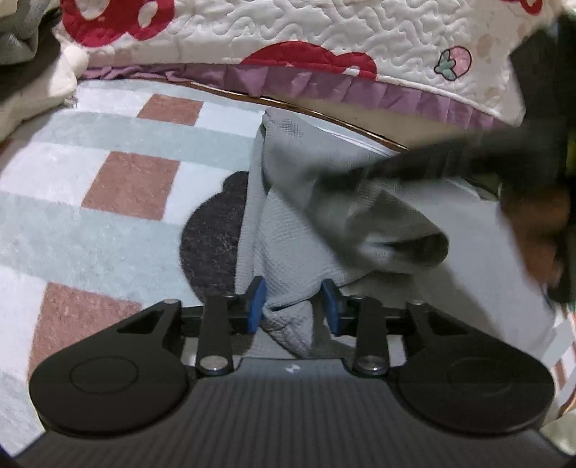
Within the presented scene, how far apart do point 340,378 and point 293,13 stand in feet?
1.257

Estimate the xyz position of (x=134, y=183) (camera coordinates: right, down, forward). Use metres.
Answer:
(-0.127, -0.033, 0.190)

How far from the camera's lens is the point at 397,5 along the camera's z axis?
26.0 cm

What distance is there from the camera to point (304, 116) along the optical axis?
1.222ft

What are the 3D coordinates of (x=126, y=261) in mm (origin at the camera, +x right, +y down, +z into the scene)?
(-106, 24, 149)

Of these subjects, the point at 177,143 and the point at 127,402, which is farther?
the point at 177,143

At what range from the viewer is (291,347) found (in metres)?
0.141

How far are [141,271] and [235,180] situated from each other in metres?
0.118

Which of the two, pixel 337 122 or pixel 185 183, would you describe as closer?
pixel 185 183

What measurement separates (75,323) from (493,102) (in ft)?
2.087

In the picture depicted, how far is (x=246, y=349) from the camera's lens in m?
0.138

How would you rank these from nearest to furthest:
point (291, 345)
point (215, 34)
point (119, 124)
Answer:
point (291, 345) → point (119, 124) → point (215, 34)

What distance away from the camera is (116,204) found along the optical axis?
171mm

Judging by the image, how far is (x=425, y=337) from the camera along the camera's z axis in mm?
67

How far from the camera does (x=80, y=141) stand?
0.633 ft

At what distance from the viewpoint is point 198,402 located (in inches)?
1.79

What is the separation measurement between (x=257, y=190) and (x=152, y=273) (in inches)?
4.26

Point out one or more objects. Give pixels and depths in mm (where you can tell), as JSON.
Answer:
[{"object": "grey garment", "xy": [288, 231]}, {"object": "checked blanket", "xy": [118, 180], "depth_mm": 185}]
